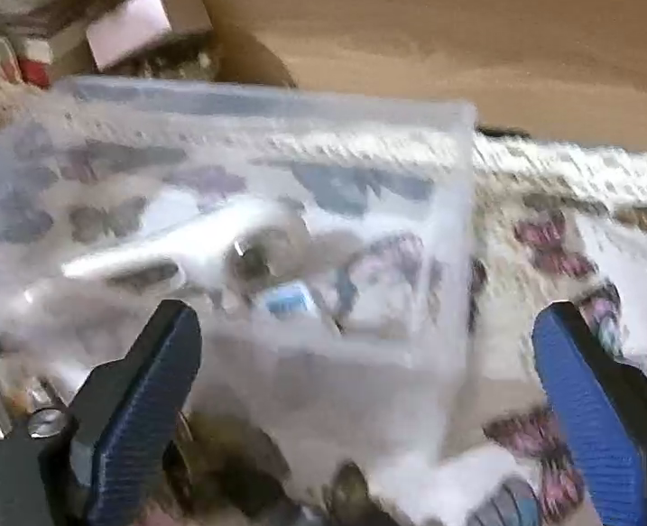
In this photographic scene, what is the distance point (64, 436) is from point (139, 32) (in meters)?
0.350

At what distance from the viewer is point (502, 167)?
345 mm

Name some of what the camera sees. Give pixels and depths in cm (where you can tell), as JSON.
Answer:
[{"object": "clear plastic box", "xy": [280, 116]}, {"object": "blue label", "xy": [289, 301], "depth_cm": 22.7}]

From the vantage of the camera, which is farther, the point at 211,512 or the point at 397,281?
the point at 397,281

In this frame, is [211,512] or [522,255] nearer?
[211,512]

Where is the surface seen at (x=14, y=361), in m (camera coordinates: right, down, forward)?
(-0.157, 0.055, 0.252)

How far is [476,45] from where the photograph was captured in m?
0.374

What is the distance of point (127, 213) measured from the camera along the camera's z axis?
1.099 ft

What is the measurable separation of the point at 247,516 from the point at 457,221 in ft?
0.464

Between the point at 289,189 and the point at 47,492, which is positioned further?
the point at 289,189

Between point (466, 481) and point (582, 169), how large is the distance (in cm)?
22.2

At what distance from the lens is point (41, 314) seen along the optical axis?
0.712 ft

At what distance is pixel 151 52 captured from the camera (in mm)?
374

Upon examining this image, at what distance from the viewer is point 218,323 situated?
0.179 m

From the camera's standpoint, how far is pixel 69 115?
0.337 metres

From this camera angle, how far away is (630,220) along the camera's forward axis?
1.006 feet

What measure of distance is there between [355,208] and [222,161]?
10.2 cm

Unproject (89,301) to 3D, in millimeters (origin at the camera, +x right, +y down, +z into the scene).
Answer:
(-86, 17, 194)
